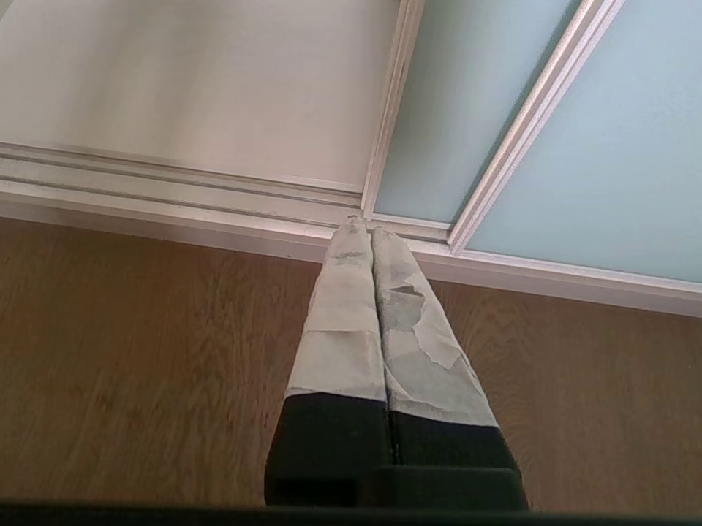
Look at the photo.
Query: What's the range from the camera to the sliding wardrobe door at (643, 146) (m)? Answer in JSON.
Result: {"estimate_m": 0.48}
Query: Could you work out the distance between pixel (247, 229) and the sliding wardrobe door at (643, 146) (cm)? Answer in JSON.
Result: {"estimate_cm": 50}
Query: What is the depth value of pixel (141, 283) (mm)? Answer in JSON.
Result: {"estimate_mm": 708}
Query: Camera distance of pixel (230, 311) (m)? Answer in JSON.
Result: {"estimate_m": 0.71}
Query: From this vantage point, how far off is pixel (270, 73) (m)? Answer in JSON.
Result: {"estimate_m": 0.81}
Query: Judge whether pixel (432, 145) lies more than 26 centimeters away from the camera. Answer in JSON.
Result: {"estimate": true}
